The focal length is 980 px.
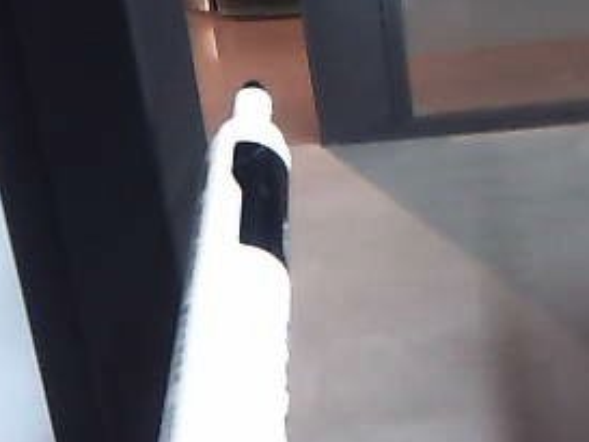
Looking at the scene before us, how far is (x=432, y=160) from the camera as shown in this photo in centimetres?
276.7

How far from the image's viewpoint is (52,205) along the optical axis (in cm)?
18.9

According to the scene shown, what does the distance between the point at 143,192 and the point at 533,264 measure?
2010 mm

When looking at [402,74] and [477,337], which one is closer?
[477,337]

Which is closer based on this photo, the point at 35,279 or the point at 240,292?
the point at 240,292

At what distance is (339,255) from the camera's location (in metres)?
2.273

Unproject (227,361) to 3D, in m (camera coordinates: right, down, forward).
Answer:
(-0.008, 0.017, 0.125)

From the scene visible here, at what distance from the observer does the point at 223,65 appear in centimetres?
323.0

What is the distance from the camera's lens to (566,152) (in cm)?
267.8

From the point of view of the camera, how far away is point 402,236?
7.630ft

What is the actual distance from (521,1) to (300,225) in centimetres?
93.4

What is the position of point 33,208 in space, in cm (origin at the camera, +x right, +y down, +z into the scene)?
(-5.1, -0.3, 19.2)

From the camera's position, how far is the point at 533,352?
1.807m

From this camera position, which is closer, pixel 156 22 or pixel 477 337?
pixel 156 22

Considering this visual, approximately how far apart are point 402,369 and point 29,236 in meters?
1.657

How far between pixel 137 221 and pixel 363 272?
2.017 m

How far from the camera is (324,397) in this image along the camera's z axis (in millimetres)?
1768

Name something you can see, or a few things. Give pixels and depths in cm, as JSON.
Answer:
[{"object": "marker pen", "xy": [223, 367], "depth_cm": 12.4}]
